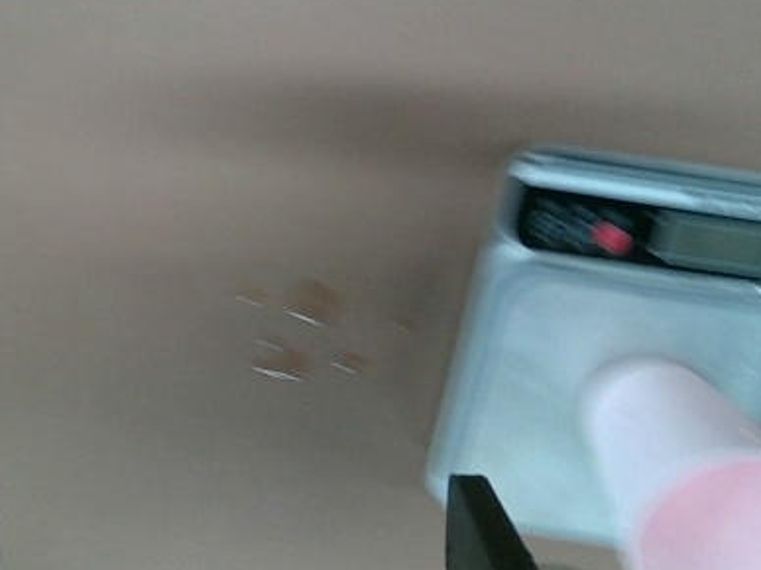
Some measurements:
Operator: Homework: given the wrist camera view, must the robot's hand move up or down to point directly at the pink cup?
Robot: down
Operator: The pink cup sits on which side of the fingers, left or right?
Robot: right
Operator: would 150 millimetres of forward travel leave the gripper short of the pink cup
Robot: no
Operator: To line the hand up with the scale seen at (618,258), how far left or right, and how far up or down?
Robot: 168 millimetres to the right; 20 millimetres up
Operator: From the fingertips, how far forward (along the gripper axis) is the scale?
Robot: around 187 millimetres
